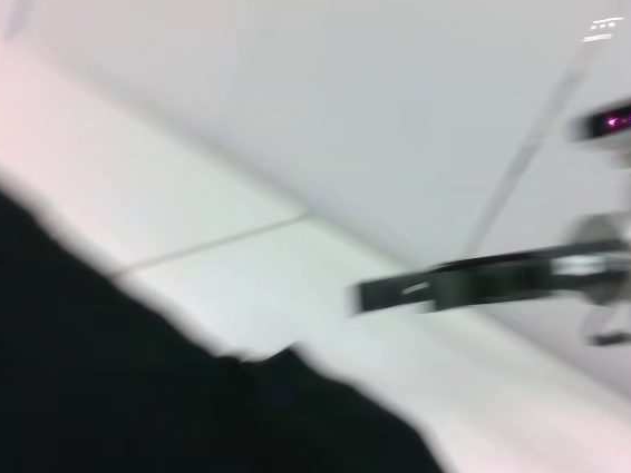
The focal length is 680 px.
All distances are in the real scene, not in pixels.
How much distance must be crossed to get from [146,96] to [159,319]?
0.51m

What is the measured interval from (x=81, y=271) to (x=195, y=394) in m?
0.17

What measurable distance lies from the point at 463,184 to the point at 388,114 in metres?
0.13

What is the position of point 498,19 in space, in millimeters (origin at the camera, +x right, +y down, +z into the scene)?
(209, -249, 784)

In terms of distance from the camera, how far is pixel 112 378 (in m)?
0.44

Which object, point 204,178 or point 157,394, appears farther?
point 204,178

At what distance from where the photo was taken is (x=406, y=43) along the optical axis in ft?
2.71

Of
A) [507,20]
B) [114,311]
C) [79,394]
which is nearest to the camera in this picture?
[79,394]

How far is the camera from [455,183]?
0.83 metres

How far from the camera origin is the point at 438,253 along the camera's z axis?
85.1cm

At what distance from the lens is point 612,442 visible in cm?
66.0

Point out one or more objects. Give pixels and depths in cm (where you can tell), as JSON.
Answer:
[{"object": "white table", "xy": [285, 259], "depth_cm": 76.5}, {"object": "dark panel", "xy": [624, 121]}, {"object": "black shirt", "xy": [119, 403], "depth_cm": 42.5}]

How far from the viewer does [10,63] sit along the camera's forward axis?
3.312 feet

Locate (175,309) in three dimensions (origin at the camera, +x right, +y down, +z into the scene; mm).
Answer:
(-116, 61, 562)

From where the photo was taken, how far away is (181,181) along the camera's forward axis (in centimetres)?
86.4

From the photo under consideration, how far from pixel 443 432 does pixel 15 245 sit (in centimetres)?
37.7

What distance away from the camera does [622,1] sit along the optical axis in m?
0.74

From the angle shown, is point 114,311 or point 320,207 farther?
point 320,207
